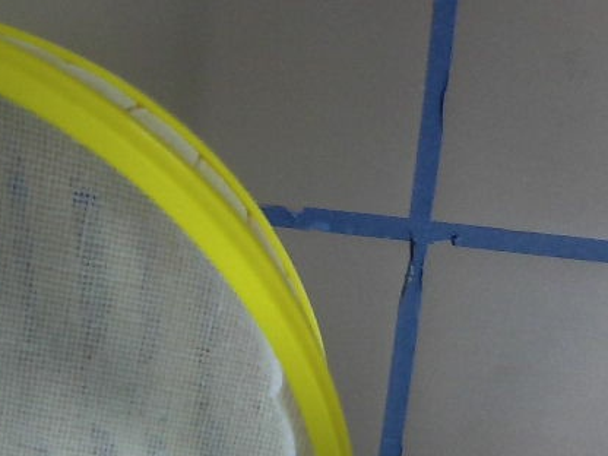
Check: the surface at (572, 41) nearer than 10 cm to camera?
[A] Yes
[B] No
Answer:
B
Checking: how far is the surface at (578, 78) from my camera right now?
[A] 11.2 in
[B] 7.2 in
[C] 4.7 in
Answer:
A
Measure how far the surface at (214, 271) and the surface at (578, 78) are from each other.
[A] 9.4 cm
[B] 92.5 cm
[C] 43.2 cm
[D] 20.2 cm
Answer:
D
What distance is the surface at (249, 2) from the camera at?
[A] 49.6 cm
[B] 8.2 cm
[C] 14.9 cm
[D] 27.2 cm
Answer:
D
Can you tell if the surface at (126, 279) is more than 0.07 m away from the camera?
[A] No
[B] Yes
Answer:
B
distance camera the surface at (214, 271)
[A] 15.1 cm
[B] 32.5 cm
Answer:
A
